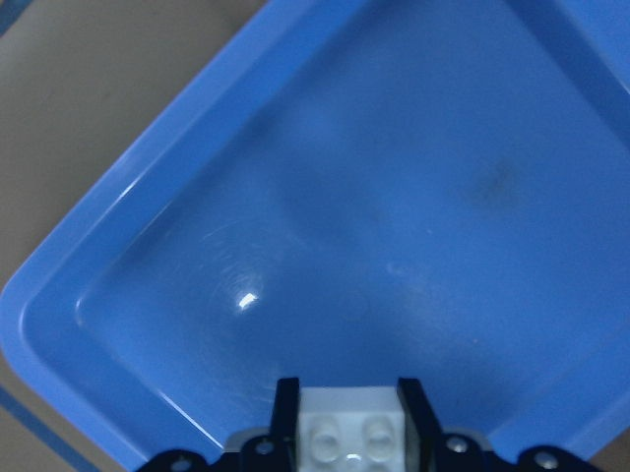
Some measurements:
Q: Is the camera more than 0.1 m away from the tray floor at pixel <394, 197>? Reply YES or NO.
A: YES.
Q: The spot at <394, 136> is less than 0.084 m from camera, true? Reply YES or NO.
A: NO.
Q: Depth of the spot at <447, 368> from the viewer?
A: 0.203 m.
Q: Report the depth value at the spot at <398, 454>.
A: 0.142 m.
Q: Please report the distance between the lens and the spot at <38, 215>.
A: 0.203 m.
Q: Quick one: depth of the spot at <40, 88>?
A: 0.195 m.
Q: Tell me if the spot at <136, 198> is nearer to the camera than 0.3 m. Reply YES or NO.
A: YES.
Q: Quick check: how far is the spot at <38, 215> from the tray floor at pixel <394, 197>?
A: 0.157 m.
